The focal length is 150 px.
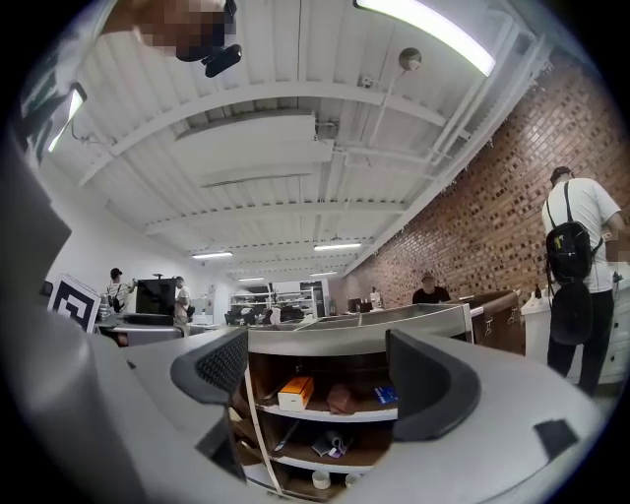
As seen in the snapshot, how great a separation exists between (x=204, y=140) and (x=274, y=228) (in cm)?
235.9

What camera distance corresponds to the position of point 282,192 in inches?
89.30

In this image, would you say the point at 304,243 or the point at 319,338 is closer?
the point at 319,338

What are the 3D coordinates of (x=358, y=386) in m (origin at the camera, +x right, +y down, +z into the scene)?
(0.181, 0.577, 0.500)

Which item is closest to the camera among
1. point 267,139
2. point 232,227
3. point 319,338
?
point 319,338

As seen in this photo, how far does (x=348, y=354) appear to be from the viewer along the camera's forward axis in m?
0.362

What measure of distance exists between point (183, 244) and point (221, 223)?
1777 mm

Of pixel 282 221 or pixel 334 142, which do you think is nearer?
pixel 334 142

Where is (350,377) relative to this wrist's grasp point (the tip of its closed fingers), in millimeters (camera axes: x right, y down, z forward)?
(177, 568, 495)

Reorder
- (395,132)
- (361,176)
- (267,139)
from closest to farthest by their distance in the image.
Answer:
(267,139), (395,132), (361,176)

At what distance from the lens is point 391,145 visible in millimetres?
1567

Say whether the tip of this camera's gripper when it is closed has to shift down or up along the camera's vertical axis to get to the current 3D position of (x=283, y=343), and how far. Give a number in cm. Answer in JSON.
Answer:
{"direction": "down", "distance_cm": 23.2}

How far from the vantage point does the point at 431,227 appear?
7.010 ft

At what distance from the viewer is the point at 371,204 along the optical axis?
8.992ft

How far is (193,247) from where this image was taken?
3.502 meters

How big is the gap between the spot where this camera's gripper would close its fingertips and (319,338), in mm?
351

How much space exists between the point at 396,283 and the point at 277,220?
120.98 inches

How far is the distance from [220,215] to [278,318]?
7.452 ft

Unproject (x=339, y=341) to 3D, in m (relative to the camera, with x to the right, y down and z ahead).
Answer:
(0.063, 0.249, 0.381)

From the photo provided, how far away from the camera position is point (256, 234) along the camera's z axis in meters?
3.416

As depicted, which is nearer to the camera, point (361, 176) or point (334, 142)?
point (334, 142)

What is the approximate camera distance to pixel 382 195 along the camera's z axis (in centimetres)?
257.3

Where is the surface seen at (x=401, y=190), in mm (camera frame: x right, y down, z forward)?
(1580, -1173, 2443)

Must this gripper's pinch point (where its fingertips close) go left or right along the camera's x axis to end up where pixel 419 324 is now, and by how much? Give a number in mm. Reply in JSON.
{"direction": "right", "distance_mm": 286}

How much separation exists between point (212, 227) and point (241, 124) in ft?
8.380

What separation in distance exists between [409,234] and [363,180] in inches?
58.91

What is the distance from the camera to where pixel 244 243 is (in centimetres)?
377.6
